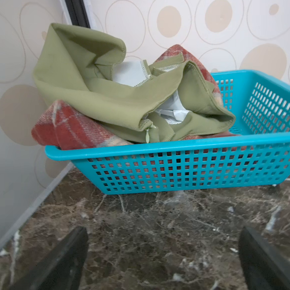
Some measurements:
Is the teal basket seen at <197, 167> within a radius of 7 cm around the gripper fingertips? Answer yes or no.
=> No.
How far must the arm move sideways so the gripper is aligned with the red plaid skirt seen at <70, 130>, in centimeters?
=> Left 9.5 cm.
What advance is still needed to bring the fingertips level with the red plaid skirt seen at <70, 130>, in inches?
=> 4.0 in.
